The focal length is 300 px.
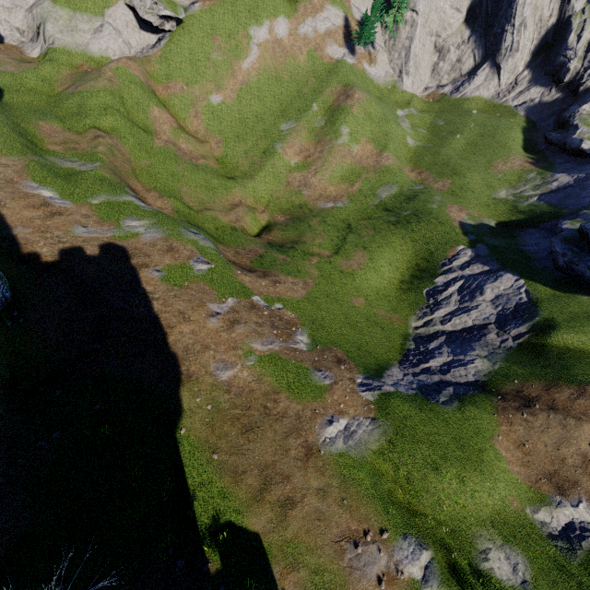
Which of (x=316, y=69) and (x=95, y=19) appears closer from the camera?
(x=95, y=19)

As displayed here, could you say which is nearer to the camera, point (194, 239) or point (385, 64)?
point (194, 239)

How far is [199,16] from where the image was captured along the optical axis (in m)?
44.6

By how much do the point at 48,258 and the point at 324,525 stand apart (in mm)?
23866

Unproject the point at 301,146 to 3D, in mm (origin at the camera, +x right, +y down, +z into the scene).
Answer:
(1088, -23421, 46406)

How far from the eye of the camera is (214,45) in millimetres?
45156

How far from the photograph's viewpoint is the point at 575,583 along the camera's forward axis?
1503 centimetres

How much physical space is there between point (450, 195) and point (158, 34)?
162 ft

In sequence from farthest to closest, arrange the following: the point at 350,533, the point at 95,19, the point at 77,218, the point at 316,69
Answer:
the point at 316,69, the point at 95,19, the point at 77,218, the point at 350,533

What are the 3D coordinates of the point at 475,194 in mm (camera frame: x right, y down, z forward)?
(27263, -15270, 44625)

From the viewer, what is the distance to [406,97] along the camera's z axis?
57594 millimetres

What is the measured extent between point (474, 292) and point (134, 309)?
32385 mm

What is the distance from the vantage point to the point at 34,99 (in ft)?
112

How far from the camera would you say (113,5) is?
4059 centimetres

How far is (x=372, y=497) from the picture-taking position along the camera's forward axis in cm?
1595

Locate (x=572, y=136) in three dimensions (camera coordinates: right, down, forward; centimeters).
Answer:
(4237, -2410, 4497)

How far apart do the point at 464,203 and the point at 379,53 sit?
37339mm

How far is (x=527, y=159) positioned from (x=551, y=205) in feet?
41.5

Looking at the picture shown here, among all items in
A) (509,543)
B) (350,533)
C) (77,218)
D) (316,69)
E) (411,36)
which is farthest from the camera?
(411,36)

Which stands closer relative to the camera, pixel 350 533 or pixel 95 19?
pixel 350 533

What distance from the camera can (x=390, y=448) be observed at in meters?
18.8

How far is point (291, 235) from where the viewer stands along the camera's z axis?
38156 millimetres

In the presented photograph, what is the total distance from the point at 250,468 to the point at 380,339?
17.8m
